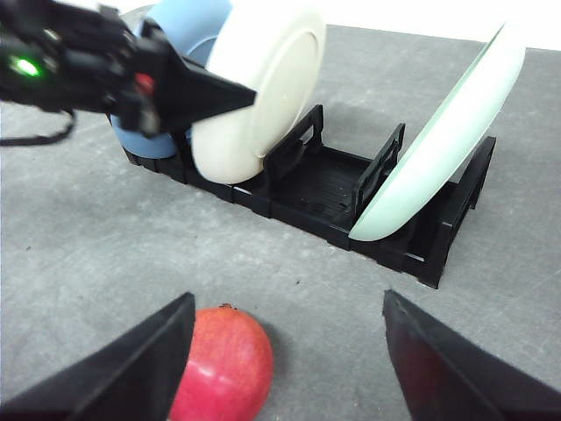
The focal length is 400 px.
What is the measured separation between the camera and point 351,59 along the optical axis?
648 mm

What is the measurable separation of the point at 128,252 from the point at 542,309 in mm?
376

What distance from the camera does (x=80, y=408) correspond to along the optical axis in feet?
0.22

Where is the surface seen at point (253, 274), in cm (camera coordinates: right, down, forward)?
(-3.2, 6.1, 36.8)

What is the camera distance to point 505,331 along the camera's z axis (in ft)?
1.00

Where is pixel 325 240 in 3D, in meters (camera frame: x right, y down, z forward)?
(0.037, 0.031, 0.388)

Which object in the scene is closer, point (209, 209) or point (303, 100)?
point (303, 100)

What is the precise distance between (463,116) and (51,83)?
247mm

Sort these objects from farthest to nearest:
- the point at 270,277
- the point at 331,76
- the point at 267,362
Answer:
the point at 331,76
the point at 270,277
the point at 267,362

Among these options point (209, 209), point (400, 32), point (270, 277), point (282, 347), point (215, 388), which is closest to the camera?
point (215, 388)

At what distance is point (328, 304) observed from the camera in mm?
338

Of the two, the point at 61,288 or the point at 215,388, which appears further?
the point at 61,288

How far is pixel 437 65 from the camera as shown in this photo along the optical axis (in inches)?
23.58

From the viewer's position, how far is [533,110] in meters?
0.49

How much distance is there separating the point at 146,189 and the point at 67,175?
0.12 metres

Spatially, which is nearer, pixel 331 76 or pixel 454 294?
pixel 454 294

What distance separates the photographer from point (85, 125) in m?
0.60

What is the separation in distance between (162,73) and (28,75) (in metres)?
0.08

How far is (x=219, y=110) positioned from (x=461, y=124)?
169 mm

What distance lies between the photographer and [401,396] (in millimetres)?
281

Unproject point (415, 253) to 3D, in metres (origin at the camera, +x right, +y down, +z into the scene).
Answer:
(0.108, 0.037, 0.338)

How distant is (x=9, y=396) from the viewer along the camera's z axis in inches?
12.29

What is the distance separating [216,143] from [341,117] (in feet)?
0.84
